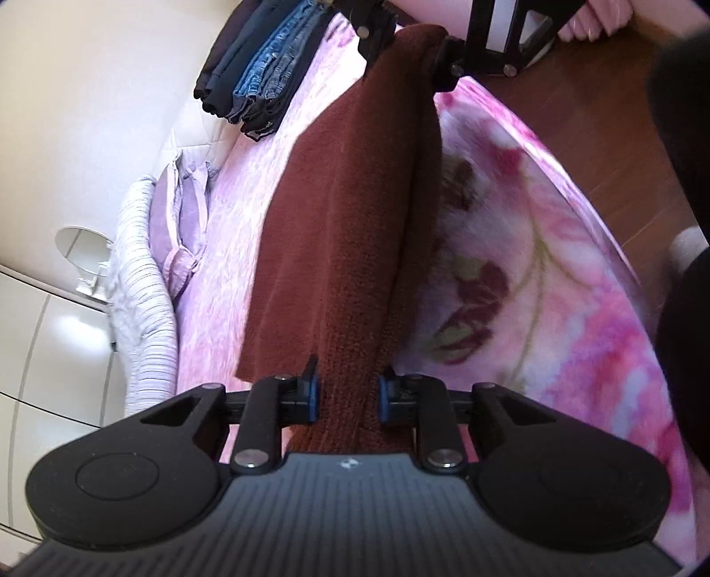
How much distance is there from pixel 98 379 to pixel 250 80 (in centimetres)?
191.9

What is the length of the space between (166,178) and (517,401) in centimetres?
116.8

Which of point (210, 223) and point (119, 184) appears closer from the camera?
point (210, 223)

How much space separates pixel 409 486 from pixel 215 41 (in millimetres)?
851

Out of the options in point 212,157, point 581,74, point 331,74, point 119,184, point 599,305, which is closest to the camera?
point 599,305

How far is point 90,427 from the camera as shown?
4.403 ft

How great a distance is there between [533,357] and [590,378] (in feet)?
0.088

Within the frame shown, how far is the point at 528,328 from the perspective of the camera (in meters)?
0.120

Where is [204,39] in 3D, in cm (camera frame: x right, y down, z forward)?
(-55.3, -91.5, 88.0)

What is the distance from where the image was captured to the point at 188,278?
0.897 m

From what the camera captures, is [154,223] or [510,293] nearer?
[510,293]

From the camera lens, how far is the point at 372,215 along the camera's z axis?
0.129m

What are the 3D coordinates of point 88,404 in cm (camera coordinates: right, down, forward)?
(-157.2, 70.0, 140.1)

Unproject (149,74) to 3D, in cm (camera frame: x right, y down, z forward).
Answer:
(-82.1, -85.2, 93.8)

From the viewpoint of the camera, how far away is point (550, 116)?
0.680 m

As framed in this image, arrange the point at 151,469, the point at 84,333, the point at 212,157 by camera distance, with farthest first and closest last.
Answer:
the point at 84,333 > the point at 212,157 > the point at 151,469

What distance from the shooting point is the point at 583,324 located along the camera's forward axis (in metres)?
0.101

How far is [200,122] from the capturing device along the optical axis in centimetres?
97.1

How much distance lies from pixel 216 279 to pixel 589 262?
0.632m

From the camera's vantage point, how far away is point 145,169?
1114mm

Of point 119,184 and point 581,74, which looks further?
point 119,184

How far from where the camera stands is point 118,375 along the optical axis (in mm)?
1621

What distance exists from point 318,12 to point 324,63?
235 mm
